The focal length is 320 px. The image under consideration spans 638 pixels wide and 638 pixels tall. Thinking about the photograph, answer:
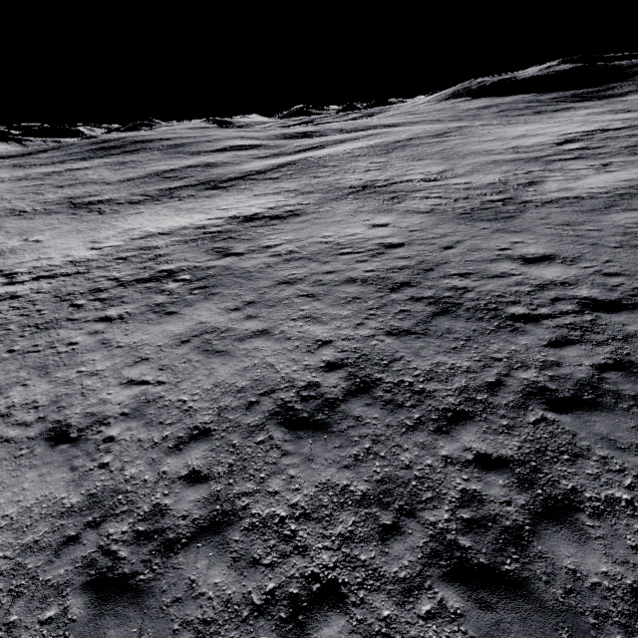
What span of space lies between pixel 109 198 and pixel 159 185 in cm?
646

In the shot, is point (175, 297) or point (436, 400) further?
point (175, 297)

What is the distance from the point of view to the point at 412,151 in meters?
34.1

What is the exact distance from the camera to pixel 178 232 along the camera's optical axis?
22.6 meters

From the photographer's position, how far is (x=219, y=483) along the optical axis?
6434mm

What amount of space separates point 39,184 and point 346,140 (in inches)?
1882

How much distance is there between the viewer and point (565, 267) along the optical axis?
35.4 ft

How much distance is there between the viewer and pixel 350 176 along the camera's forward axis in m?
28.7

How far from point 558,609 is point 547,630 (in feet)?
1.06

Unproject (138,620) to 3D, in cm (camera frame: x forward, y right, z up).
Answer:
(486, -276, -459)

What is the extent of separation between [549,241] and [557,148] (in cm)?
1933

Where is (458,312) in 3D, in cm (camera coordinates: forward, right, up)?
(988, 431, 20)

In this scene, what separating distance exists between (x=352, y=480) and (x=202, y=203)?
98.2ft

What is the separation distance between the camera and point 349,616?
4621 millimetres

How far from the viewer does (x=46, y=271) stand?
18625 millimetres

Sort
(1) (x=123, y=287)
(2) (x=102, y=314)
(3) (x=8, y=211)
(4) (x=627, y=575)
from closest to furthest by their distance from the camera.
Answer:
(4) (x=627, y=575) < (2) (x=102, y=314) < (1) (x=123, y=287) < (3) (x=8, y=211)

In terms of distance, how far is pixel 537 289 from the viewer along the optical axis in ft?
33.1

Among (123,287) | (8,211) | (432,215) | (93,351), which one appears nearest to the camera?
(93,351)

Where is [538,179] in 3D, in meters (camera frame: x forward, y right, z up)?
(18.64, 12.84, 8.13)

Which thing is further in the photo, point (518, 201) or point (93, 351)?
point (518, 201)

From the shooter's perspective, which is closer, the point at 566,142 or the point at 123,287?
the point at 123,287

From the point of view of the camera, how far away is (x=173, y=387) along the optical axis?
29.1ft

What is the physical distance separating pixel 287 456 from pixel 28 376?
930cm
